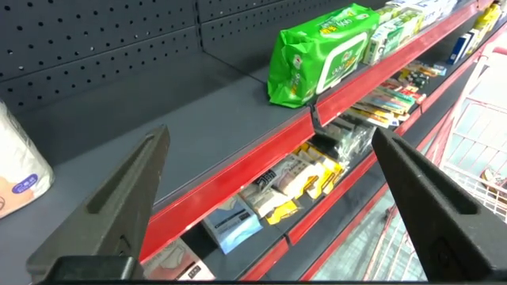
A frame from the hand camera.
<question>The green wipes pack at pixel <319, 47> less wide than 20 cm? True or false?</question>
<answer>True.</answer>
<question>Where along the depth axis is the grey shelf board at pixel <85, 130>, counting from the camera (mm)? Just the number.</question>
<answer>387</answer>
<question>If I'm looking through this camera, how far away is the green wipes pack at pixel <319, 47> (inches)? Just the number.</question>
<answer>13.4</answer>
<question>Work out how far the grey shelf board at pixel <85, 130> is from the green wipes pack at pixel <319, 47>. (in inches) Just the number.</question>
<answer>14.0</answer>
